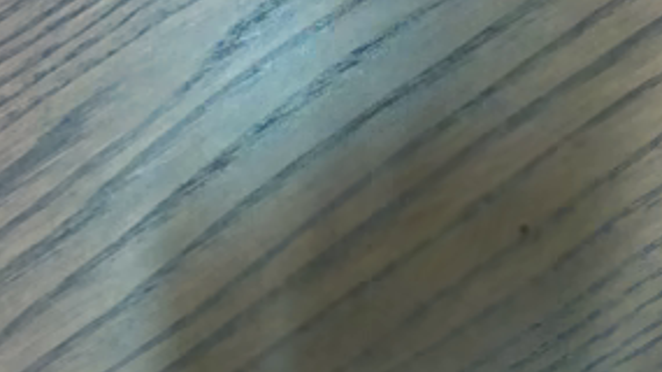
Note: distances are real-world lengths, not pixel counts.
How far is point (507, 242) from point (161, 36)?
My estimate is 3.5 inches.
Find the distance between point (59, 298) and point (233, 77).
My estimate is 2.5 inches.
In this picture, how far from the camera is point (245, 87)?
The depth is 6.7 inches.
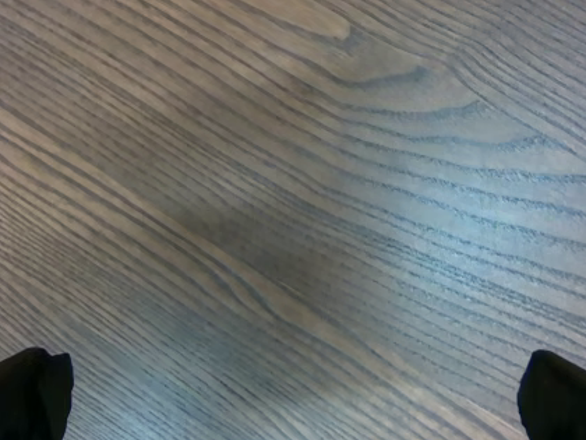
How far is point (302, 78) from point (138, 305)?
My estimate is 5.3 inches.
Find the distance between point (69, 97) and point (177, 411).
My estimate is 6.5 inches.
In this picture, how far from the camera is point (69, 97)?
The depth is 8.7 inches.
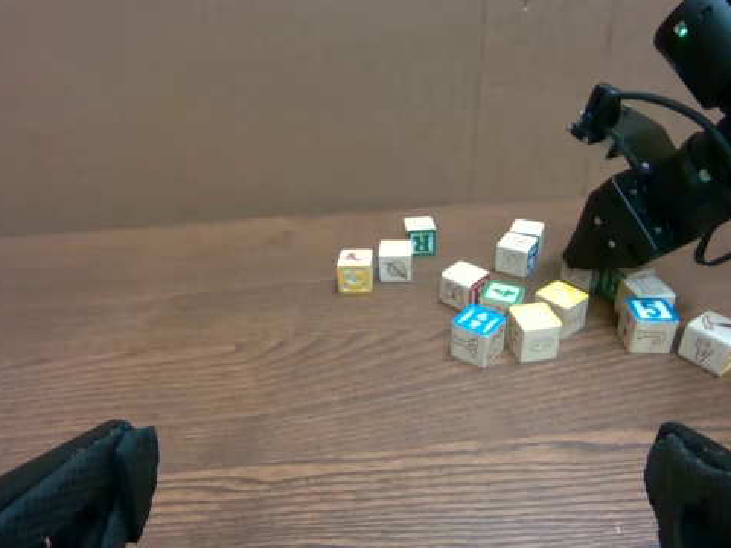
How far is point (44, 178) from point (28, 282)?
My estimate is 7.2 inches.
Find the distance between point (597, 390) and point (15, 306).
My estimate is 20.1 inches.
In this picture, how far from the camera is point (15, 306)?
The depth is 18.7 inches.
